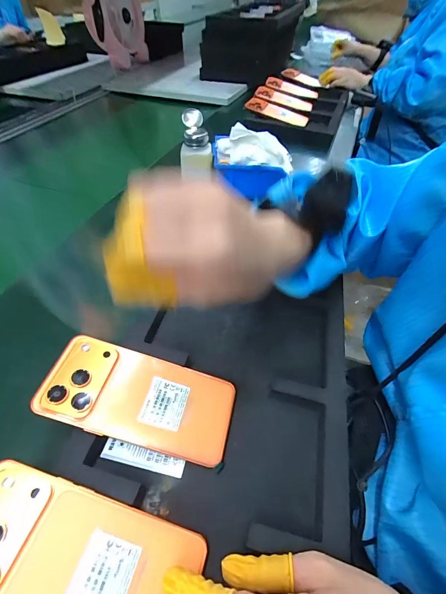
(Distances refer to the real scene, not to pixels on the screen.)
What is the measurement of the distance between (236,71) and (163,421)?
37.05 inches

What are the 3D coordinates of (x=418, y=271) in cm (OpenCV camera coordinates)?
(17.7, -2.3, 26.7)

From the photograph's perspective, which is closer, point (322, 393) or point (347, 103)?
point (322, 393)

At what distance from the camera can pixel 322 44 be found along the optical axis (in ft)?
3.598

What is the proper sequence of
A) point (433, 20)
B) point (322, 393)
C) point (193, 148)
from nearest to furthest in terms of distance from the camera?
point (322, 393), point (193, 148), point (433, 20)

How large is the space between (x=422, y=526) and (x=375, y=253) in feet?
0.808

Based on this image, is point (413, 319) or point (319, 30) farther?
point (319, 30)

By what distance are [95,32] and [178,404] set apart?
116.5 centimetres

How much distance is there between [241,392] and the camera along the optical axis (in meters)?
0.292

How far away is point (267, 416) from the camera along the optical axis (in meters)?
0.279

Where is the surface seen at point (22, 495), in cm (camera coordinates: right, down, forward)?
(-13.8, 13.7, 20.4)

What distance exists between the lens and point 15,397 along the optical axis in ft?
0.965

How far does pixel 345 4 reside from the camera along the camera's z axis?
103.9 cm

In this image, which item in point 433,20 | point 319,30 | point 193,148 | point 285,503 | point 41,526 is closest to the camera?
point 41,526

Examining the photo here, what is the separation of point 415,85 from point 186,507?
100.7 cm

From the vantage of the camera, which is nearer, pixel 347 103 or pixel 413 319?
pixel 413 319

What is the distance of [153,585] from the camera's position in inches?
7.61

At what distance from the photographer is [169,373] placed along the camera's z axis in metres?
0.282

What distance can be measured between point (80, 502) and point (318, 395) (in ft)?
0.681

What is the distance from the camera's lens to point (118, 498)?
0.217 m

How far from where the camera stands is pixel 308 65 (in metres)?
1.139

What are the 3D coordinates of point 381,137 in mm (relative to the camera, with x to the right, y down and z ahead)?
(499, -503, 930)

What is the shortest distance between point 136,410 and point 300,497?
0.151m
